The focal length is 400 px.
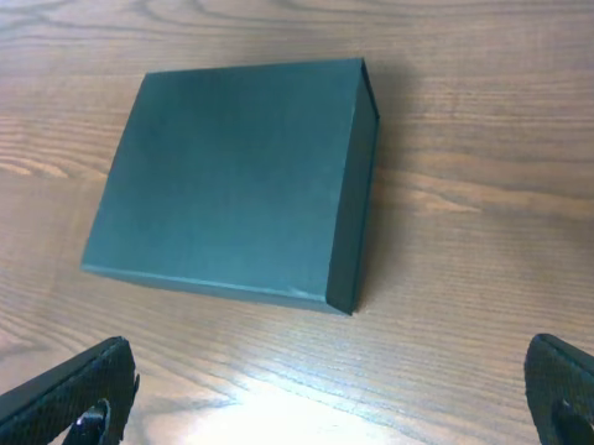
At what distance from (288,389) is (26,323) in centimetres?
30.2

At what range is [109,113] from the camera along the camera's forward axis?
19.67 inches

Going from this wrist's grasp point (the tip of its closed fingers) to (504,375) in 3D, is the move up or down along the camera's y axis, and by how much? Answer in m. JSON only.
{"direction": "down", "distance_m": 0.072}

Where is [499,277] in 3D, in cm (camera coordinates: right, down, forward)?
(15.1, 4.1, 29.0)

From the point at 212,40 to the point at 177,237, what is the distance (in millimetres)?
294

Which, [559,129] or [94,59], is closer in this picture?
[559,129]

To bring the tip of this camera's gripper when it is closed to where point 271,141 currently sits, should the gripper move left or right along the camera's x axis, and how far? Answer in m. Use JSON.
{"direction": "left", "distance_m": 0.024}

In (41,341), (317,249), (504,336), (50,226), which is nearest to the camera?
(317,249)

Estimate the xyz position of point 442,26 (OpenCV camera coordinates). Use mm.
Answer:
(141, -189, 376)

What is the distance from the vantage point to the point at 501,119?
0.326 m

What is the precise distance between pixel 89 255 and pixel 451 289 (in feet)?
0.912

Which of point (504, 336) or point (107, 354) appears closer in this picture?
point (107, 354)

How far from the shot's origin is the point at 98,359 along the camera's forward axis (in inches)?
3.34

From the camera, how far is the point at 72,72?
553mm

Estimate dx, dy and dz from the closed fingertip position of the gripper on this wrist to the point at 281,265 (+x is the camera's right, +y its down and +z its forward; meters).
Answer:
(-0.016, -0.007, 0.165)

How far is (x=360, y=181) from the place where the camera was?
12.34 inches

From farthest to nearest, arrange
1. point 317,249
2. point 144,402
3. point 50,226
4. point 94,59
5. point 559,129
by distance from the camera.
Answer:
point 94,59
point 50,226
point 144,402
point 559,129
point 317,249

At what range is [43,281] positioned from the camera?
1.469ft

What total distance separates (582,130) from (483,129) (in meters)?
0.074

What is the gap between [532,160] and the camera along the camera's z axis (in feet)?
1.009

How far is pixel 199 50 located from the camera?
482mm

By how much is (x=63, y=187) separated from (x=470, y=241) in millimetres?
449

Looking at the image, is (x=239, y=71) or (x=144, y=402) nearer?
(x=239, y=71)

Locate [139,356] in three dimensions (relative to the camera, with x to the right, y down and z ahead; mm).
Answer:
(-143, 123, 376)

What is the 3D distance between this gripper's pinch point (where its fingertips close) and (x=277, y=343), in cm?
24.9

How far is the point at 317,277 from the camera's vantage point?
9.79 inches

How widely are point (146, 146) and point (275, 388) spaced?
222mm
